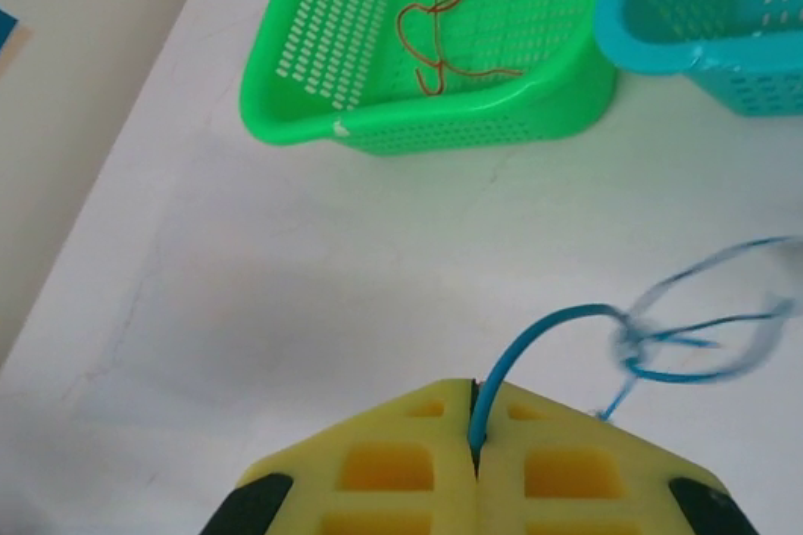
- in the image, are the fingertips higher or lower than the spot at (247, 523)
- higher
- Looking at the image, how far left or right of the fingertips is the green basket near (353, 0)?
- left 9.9 cm
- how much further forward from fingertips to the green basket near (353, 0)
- about 42.0 cm
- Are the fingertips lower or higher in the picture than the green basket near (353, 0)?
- lower
